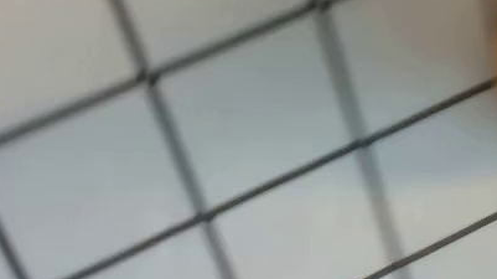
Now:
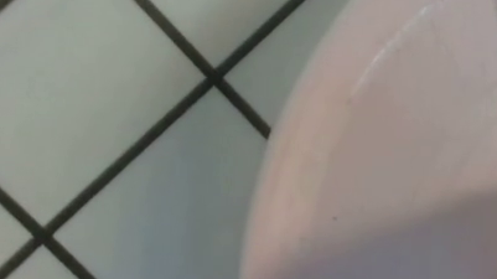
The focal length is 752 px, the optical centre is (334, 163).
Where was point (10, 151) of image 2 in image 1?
out of view
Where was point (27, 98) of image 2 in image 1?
out of view
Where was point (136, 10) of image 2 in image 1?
out of view
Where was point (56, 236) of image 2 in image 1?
out of view
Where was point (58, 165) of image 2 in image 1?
out of view
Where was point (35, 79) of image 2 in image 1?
out of view
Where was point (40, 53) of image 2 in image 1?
out of view
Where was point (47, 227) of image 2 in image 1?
out of view
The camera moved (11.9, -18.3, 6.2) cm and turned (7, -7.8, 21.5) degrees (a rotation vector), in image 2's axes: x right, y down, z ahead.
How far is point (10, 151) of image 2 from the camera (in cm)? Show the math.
Same point in image 1: out of view, so can't triangulate
Estimated depth ≈ 16.5 cm
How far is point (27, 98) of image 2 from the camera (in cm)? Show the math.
Same point in image 1: out of view, so can't triangulate
Estimated depth ≈ 16.6 cm
